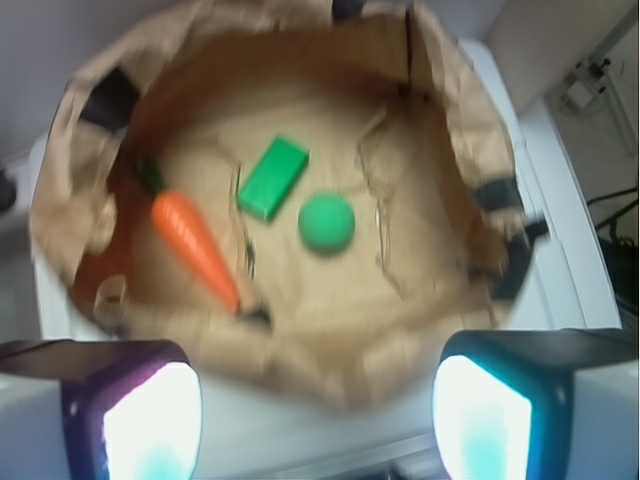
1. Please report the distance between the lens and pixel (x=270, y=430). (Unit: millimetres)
~232 millimetres
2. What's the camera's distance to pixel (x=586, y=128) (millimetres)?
~886 millimetres
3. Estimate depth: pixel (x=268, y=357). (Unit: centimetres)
~12.8 centimetres
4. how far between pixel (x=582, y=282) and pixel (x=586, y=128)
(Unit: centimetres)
~95.5 centimetres
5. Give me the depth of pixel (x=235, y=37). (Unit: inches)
~8.1 inches
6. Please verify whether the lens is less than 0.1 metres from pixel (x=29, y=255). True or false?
false
